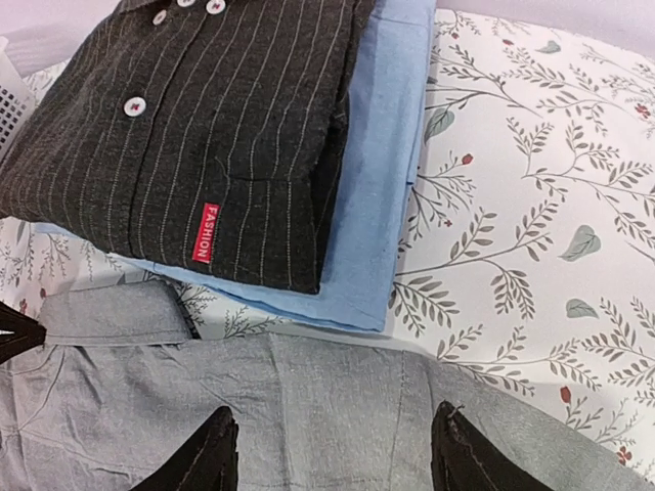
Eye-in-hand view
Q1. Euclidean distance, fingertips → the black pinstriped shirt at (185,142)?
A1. 126 mm

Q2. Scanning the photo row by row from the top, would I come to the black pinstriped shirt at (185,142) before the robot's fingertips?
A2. yes

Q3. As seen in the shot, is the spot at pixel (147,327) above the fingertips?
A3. yes

